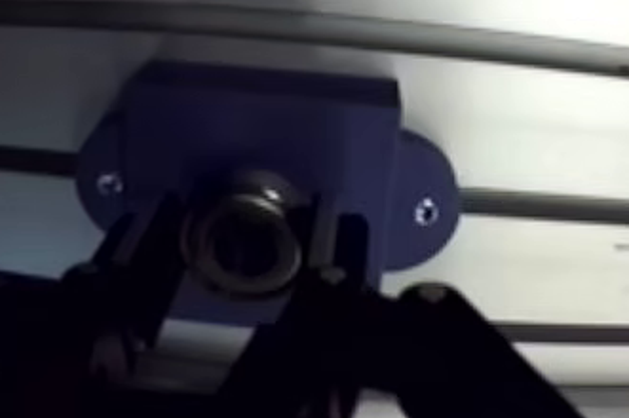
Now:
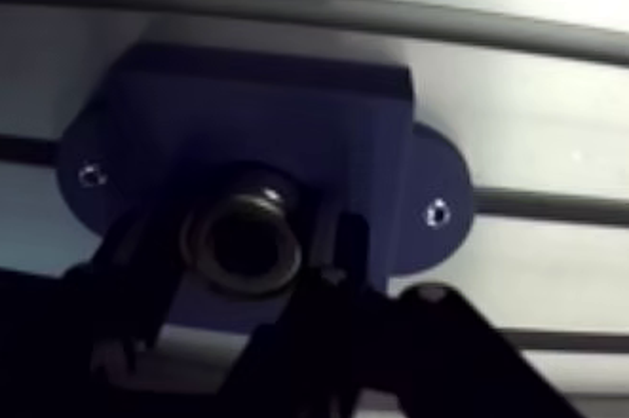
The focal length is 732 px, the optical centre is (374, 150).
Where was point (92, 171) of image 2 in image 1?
[109, 180]
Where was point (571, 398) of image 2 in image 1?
[565, 394]
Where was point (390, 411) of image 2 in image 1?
[387, 403]
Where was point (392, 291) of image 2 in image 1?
[389, 290]
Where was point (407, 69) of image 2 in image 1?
[395, 81]
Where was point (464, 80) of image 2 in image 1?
[447, 90]
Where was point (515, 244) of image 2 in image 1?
[499, 240]
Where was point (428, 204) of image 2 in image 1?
[417, 204]
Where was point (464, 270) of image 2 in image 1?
[452, 266]
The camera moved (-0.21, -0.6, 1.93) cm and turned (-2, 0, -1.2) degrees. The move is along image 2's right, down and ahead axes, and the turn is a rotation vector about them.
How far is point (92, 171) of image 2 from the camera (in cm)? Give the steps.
Same point in image 1: (109, 180)
Lens distortion: too large to triangulate
Depth ≈ 19.7 cm
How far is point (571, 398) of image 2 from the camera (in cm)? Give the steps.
Same point in image 1: (565, 394)
Lens distortion: too large to triangulate
Depth ≈ 24.3 cm
